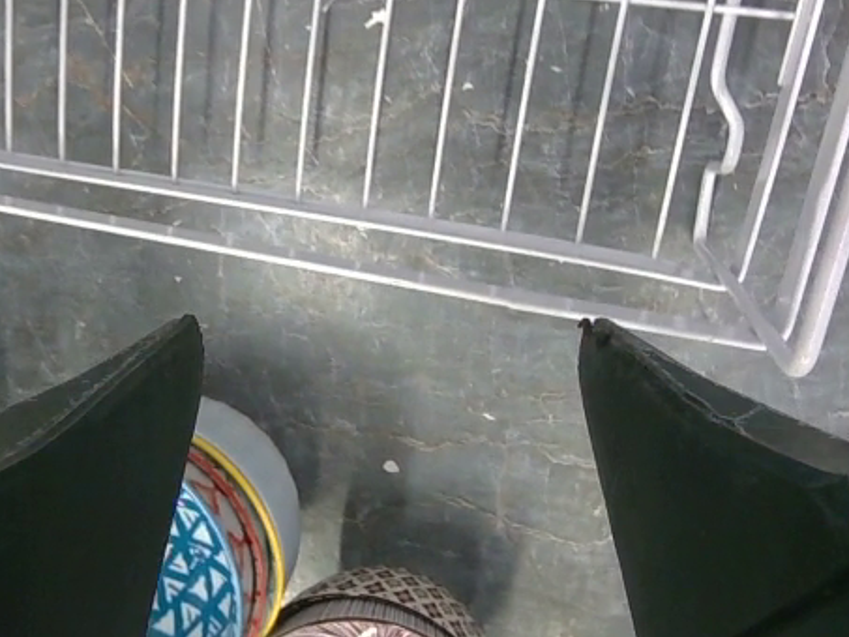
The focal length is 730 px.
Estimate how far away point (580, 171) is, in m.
0.296
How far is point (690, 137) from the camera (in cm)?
28.3
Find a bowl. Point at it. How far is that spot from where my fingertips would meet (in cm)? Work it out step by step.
Where the fingertips would meet: pixel (388, 343), depth ≈ 14.9 cm
Bowl: pixel (223, 428), depth ≈ 30.6 cm
Forward = object depth - fingertip depth = 30.6 - 14.9 = 15.7 cm
Right of the fingertips ≈ -7.1 cm
Down from the fingertips ≈ 5.3 cm
Distance = √(forward² + right² + down²) = √(15.7² + (-7.1)² + 5.3²) = 18.0 cm
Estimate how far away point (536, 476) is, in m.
0.330
